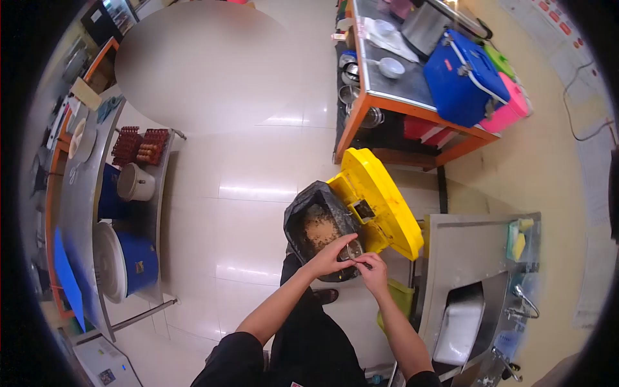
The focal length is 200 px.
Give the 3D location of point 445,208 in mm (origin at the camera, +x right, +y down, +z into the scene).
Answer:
(1029, 128, 1436)

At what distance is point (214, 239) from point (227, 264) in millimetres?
192

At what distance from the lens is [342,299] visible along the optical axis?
4.351 ft

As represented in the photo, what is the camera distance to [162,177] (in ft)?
3.63

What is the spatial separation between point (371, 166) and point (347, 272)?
514mm

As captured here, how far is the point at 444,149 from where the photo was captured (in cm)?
127.1

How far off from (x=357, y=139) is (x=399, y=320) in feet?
4.06

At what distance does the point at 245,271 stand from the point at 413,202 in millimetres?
1466

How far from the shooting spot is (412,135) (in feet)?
4.51

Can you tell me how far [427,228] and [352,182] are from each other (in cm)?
41.2

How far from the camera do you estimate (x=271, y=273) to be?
124.8 centimetres

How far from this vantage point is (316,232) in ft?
3.56

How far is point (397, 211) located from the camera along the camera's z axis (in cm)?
49.3

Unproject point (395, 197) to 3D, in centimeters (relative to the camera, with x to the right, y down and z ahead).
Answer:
(19.5, 0.9, 50.6)

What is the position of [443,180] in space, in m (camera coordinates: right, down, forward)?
(1.028, -0.108, 1.460)

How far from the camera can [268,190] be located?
1418 mm

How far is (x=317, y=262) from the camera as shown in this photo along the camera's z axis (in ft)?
1.70
